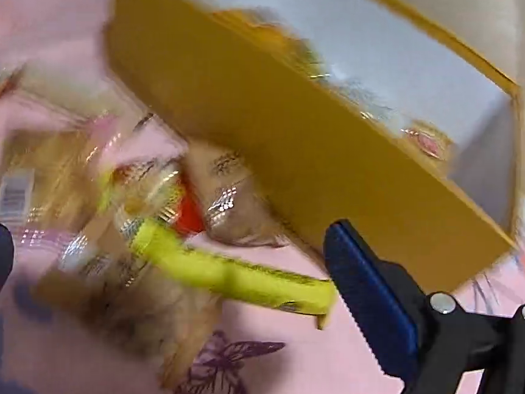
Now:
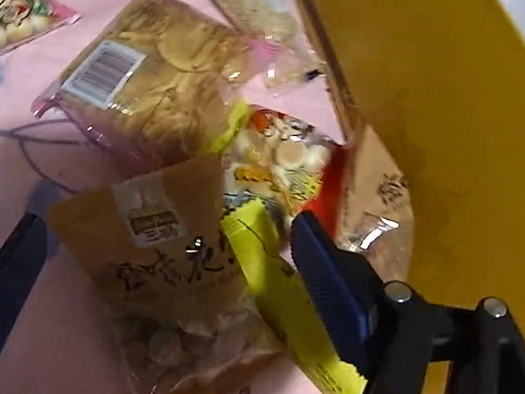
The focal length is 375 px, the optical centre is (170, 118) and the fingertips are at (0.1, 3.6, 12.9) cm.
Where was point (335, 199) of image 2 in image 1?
[191, 193]
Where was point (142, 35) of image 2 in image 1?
[23, 157]
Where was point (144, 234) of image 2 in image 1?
[89, 275]
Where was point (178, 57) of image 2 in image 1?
[52, 162]
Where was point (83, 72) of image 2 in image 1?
[1, 205]
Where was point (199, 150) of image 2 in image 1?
[94, 211]
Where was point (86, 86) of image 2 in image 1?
[8, 212]
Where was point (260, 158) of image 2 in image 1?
[135, 194]
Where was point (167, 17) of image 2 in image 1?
[30, 139]
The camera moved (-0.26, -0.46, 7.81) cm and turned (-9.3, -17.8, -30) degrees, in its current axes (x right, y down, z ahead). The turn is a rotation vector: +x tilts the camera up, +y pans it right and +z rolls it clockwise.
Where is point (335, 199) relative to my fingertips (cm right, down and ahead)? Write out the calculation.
Same point in image 1: (191, 193)
Lens distortion: too large to triangulate
Estimated depth ≈ 14.6 cm
Right of the camera ≈ 7.0 cm
Down from the camera ≈ 3.5 cm
Offset = (right, down, depth) − fingertips = (7.0, 3.5, 14.6) − (0.1, 3.6, 12.9) = (6.9, -0.1, 1.7) cm
Is that point where the fingertips would close? no
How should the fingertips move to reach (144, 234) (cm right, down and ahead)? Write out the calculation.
Same point in image 1: (89, 275)
Lens distortion: too large to triangulate
Estimated depth ≈ 12.1 cm
Right of the camera ≈ -0.9 cm
Down from the camera ≈ 3.9 cm
Offset = (right, down, depth) − fingertips = (-0.9, 3.9, 12.1) − (0.1, 3.6, 12.9) = (-1.0, 0.3, -0.8) cm
Is that point where the fingertips would close? yes
